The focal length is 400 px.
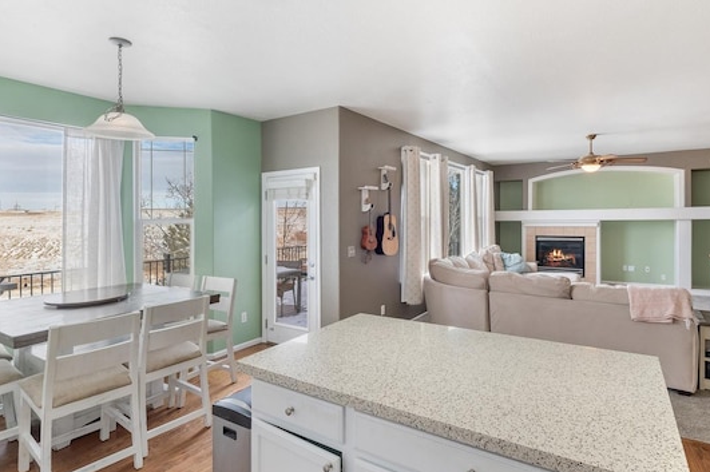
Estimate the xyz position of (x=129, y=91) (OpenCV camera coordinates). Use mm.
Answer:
(-2033, -1301, 3879)

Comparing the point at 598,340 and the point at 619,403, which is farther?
the point at 598,340

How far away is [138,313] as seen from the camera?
234cm

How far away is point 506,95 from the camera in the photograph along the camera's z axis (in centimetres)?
381

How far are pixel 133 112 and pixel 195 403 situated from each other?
2.94 meters

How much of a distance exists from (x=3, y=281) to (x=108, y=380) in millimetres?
2010

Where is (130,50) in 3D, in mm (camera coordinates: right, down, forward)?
(-1538, -1277, 2965)

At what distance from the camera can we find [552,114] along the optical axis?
14.5 ft

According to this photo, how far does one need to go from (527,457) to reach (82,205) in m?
4.29

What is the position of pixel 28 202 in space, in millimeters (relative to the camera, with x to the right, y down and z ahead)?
(-2804, -280, 3718)

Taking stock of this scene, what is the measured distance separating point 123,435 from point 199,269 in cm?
186

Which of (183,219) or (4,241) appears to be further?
(183,219)

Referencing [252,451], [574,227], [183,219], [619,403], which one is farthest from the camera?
[574,227]

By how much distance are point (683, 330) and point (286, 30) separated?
3.64 meters

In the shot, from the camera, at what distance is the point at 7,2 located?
238cm

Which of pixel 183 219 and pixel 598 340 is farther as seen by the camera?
pixel 183 219

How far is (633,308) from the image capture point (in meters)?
3.15

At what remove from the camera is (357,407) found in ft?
3.86

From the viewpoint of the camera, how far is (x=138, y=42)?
2.83 m

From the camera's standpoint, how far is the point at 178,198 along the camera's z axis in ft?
14.7

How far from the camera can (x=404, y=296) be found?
5053 mm

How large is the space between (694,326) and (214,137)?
4713 millimetres

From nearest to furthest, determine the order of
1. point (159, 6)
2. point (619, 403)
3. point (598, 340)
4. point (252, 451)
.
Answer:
point (619, 403) → point (252, 451) → point (159, 6) → point (598, 340)
